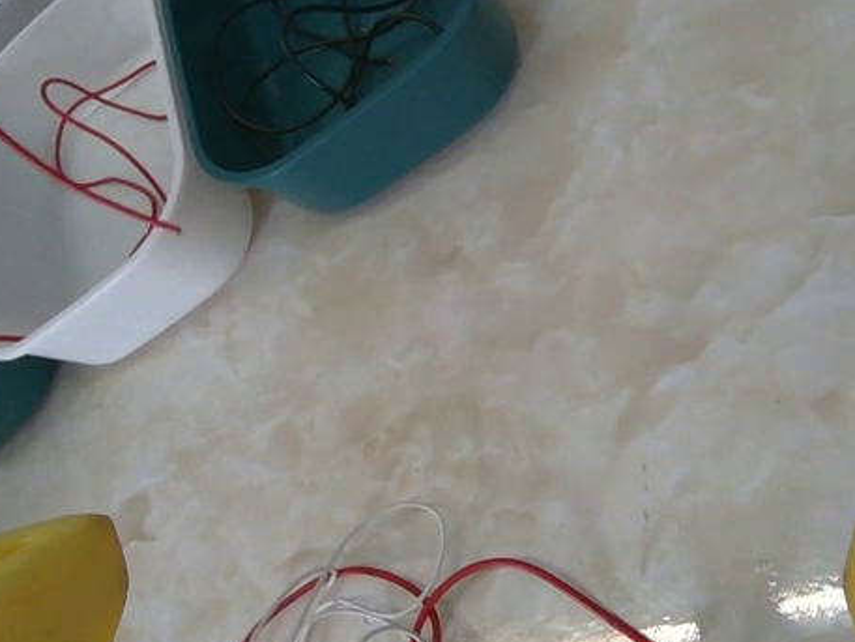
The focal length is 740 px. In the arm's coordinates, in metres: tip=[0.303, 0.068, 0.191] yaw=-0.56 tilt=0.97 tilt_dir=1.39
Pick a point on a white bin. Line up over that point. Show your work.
White bin: at (165, 294)
Spot straight below the gripper: (743, 581)
Offset right in the image: about -0.255 m
Offset up in the image: about 0.138 m
Image right, in the arm's axes = (cos(yaw), sin(yaw)) = (cos(-0.56), sin(-0.56)) = (0.847, -0.531)
Image up, in the arm's axes = (-sin(yaw), cos(yaw)) = (0.531, 0.847)
Move = offset right * image right + offset up * image up = -0.255 * (0.847, -0.531) + 0.138 * (0.531, 0.847) = (-0.143, 0.252) m
Goal = tip + move = (0.303, 0.068) + (-0.143, 0.252) = (0.160, 0.320) m
Length of the move = sqrt((-0.143)^2 + 0.252^2) = 0.290 m
Already lined up (within 0.02 m)? 0.290 >= 0.02, so no
